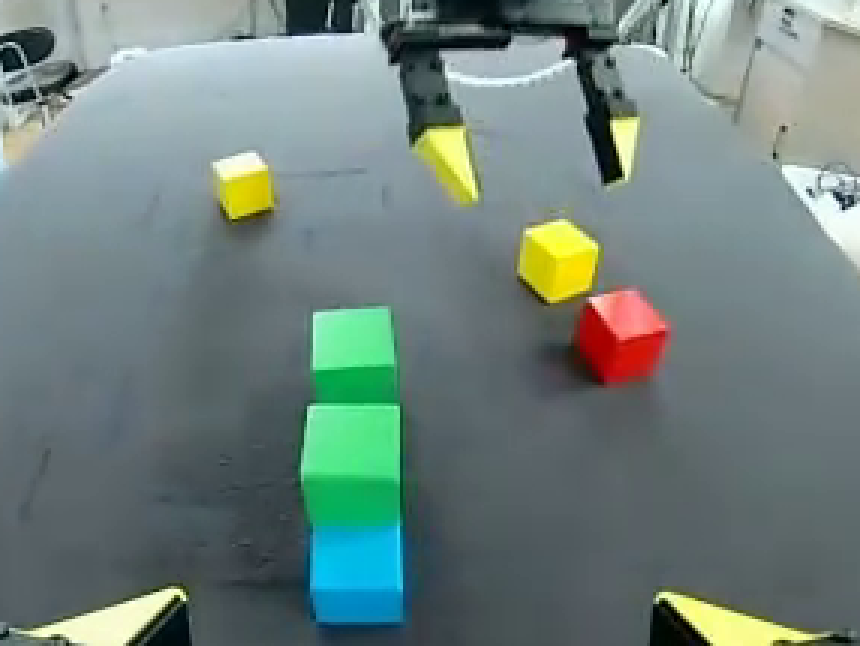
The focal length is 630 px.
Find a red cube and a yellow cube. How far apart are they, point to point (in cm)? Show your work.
Red cube: at (617, 335), depth ~ 27.8 cm
Yellow cube: at (557, 265), depth ~ 32.0 cm
Gap across the image ~ 4.2 cm
Depth gap = 32.0 - 27.8 = 4.2 cm
Total distance = sqrt(gap across the image**2 + depth gap**2) = sqrt(4.2**2 + 4.2**2) = 5.9 cm
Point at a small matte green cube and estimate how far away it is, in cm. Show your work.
Position in the image: (350, 344)
Opposite edges: (311, 354), (392, 354)
Apparent span = 392 - 311 = 81 px
Physical span ~ 2.9 cm
Distance = focal length * physical span / apparent span = 630 * 2.9 / 81 = 22.6 cm
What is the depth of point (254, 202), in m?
0.393
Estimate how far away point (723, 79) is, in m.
2.003
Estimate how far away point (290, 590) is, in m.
0.223
